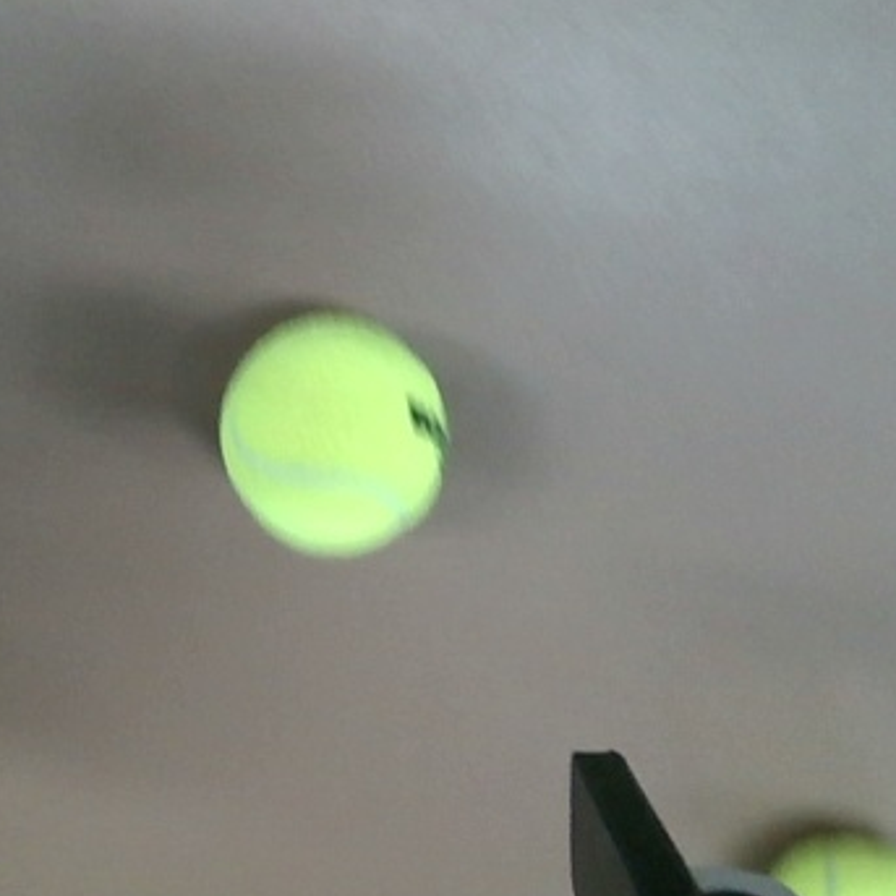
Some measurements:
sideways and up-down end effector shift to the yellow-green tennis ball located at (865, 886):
Right: 19.0 cm, then down: 12.3 cm.
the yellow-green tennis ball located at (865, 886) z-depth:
33.9 cm.
